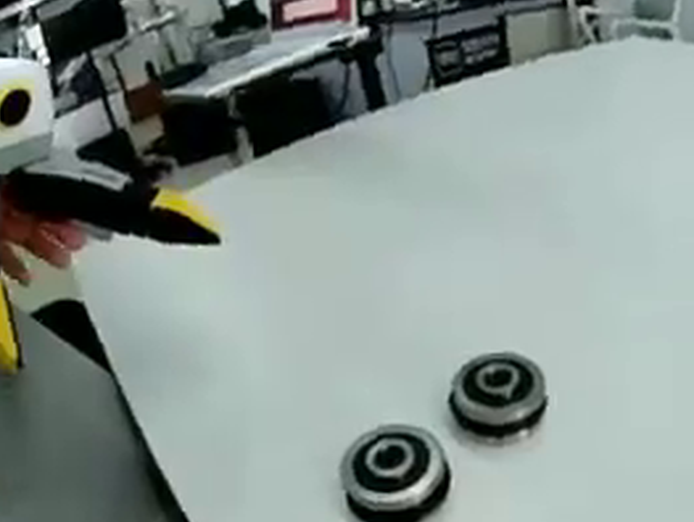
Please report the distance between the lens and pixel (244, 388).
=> 27.2 cm
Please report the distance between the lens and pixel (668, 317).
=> 25.8 cm
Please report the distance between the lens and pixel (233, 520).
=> 20.4 cm
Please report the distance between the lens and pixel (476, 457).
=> 21.0 cm
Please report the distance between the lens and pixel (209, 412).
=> 26.2 cm
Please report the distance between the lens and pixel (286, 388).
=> 26.6 cm
